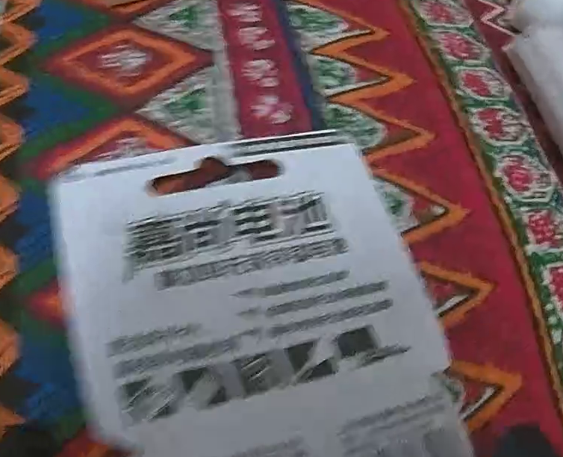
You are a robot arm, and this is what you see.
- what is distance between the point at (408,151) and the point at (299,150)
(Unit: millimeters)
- 34 mm
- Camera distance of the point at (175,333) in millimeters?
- 122 mm
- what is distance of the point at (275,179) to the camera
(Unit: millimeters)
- 148 mm
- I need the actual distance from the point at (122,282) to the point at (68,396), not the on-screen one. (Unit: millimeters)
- 29 mm
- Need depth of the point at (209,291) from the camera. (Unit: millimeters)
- 129 mm
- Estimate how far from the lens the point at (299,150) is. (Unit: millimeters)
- 155 mm
